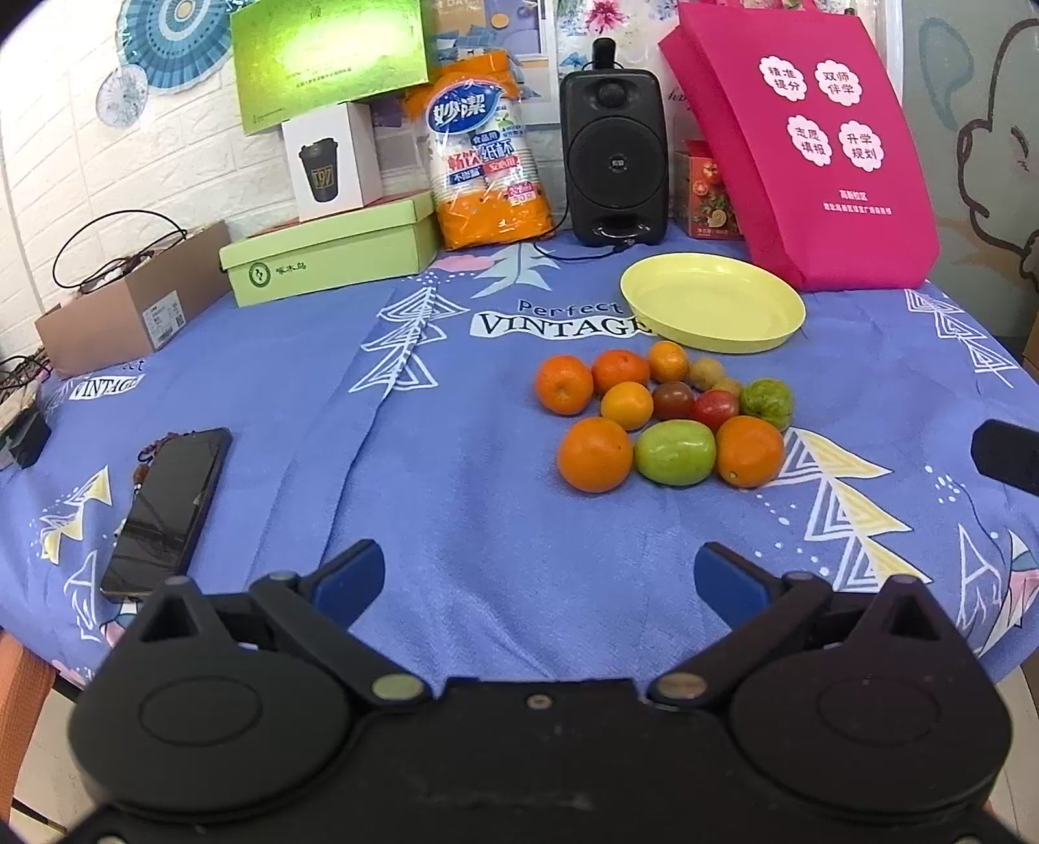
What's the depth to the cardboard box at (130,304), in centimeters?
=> roughly 45.0 centimeters
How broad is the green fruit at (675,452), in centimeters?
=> roughly 4.7 centimeters
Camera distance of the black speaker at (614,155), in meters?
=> roughly 0.507 meters
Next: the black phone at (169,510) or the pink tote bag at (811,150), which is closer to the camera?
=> the black phone
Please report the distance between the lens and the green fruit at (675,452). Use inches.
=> roughly 10.3 inches
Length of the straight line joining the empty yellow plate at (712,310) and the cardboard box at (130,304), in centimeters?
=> roughly 70.0 centimeters
